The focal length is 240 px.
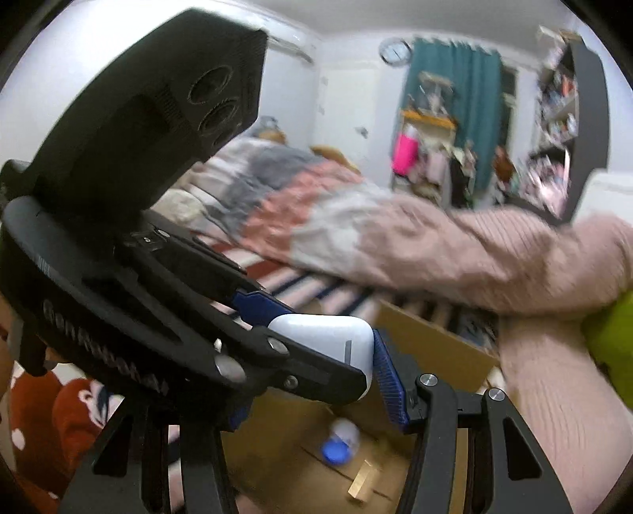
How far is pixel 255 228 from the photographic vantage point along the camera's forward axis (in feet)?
2.022

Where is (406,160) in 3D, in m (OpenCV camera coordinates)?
(0.946, -1.143, 2.245)

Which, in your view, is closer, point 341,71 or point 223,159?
point 223,159

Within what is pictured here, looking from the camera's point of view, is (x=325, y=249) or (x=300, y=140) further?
(x=300, y=140)

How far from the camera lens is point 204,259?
4.28 inches

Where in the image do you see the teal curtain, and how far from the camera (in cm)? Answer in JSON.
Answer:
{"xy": [451, 99], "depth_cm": 184.2}

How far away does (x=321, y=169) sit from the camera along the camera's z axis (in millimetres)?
735

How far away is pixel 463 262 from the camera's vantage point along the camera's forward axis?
1.292 ft

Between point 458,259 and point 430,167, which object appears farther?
point 430,167

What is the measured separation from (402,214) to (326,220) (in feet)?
0.598

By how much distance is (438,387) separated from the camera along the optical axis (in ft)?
0.219

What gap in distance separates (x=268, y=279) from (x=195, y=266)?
1.383 feet

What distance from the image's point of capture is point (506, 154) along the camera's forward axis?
1.841 metres

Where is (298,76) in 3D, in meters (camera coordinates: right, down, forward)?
(-0.227, -2.580, 2.501)

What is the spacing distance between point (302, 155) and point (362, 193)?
0.281 metres

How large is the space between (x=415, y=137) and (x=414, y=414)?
8.955 feet

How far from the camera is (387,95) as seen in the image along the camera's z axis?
93.52 inches

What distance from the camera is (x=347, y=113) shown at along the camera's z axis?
279.3cm
